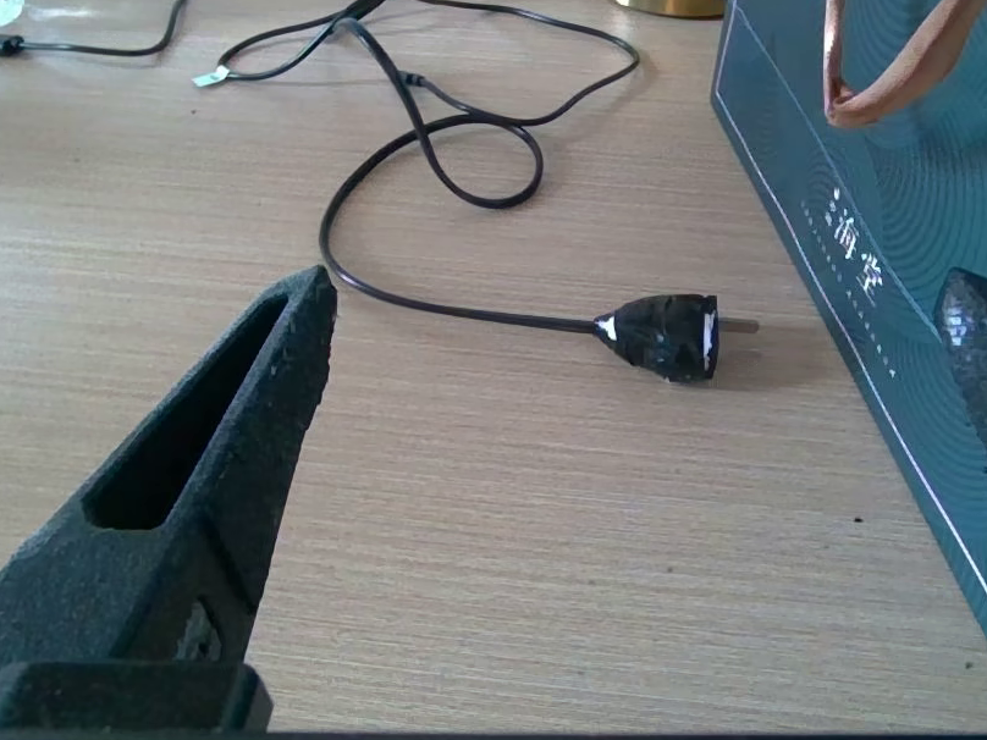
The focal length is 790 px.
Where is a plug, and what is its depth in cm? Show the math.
Pixel: (661, 330)
Edges: (675, 294), (675, 381)
Apparent span = 381 − 294 = 87 px
Physical span ≈ 3.1 cm
Depth = focal length × physical span / apparent span = 790 × 3.1 / 87 = 28.1 cm
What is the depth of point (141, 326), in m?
0.307
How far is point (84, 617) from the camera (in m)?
0.064
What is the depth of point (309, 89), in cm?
41.8
